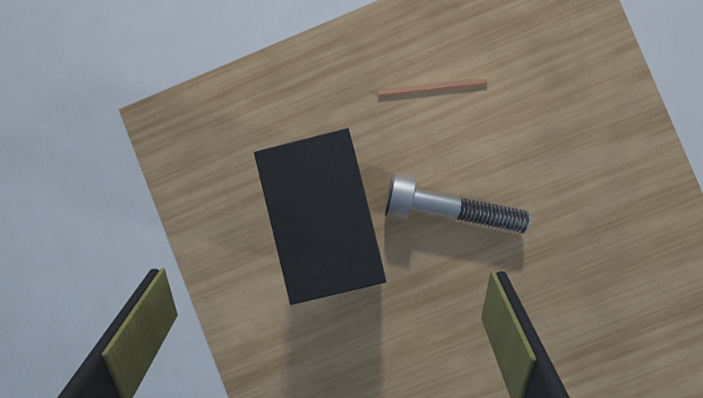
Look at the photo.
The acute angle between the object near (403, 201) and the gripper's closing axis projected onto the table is 11 deg.
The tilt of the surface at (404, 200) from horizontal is 8 deg.
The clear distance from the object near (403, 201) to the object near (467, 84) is 5.6 cm.
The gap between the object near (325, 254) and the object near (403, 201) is 0.9 cm.
